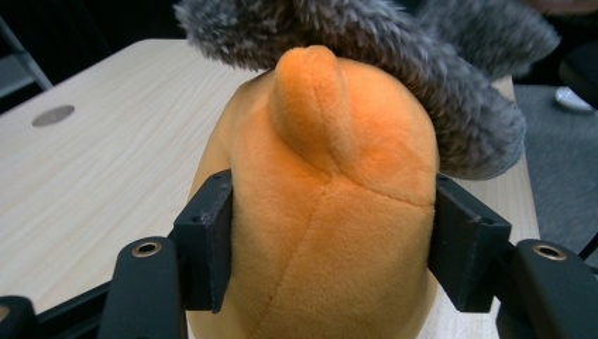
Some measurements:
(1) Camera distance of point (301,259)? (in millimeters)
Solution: Roughly 73mm from the viewpoint.
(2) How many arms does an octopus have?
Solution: An octopus has eight arms.
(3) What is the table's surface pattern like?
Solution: The table has a pale surface with a fine wood-grain pattern.
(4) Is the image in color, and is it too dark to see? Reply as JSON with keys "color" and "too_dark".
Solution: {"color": true, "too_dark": false}
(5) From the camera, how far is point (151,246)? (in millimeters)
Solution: Its depth is about 64mm.
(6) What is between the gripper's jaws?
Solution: An orange plush toy
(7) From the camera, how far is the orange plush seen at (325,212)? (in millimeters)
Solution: Approximately 73mm.
